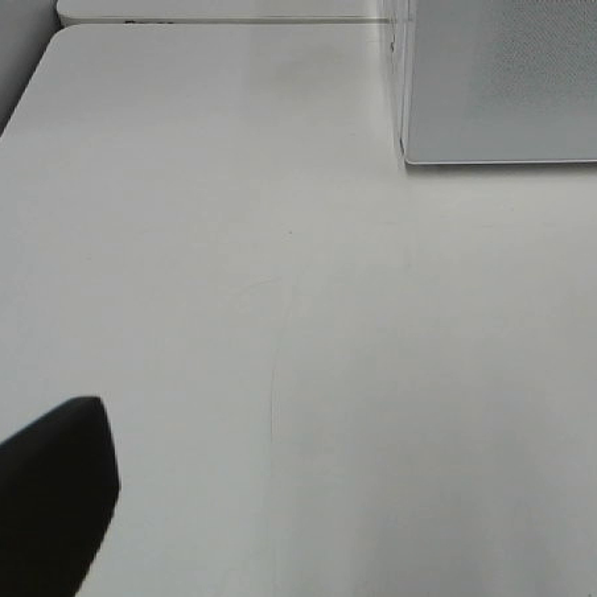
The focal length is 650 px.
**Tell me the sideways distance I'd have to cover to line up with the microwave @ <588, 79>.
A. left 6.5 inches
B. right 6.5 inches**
B

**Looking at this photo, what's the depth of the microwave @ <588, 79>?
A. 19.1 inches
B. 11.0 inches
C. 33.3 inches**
A

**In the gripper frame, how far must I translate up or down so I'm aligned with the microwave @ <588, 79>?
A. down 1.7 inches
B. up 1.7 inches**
B

